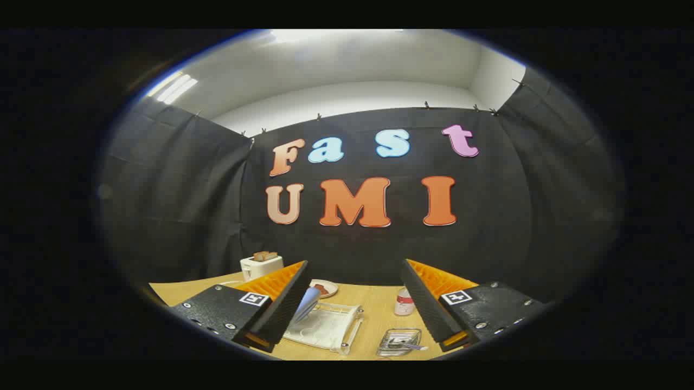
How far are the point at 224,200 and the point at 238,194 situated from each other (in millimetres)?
116

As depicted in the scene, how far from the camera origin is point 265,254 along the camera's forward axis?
68.0cm

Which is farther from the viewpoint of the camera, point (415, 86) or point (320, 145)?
point (415, 86)

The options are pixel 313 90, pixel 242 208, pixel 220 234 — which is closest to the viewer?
pixel 220 234

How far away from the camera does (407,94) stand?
3.613ft

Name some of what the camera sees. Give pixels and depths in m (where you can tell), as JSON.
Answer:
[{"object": "wooden counter", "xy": [374, 311], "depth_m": 0.493}, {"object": "small bottle", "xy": [403, 301], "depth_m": 0.390}, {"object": "clear basket", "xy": [399, 343]}, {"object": "clear dish rack", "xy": [328, 326]}, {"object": "bluish plate", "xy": [306, 304]}]

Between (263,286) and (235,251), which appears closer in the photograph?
(263,286)

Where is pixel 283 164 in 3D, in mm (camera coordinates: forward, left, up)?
(996, 413, 258)

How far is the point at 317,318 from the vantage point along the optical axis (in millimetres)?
415

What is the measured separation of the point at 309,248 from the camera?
0.851 m

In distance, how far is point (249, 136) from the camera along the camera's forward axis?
1.314 meters

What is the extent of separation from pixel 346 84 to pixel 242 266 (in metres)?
1.686

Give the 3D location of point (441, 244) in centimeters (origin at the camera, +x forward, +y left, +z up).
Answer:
(67.6, -38.4, -20.6)

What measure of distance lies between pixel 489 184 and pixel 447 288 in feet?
2.691

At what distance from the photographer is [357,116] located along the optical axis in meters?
0.908

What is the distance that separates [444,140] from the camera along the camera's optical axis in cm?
74.2

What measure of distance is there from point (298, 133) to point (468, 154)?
986mm

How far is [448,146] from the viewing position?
0.733m
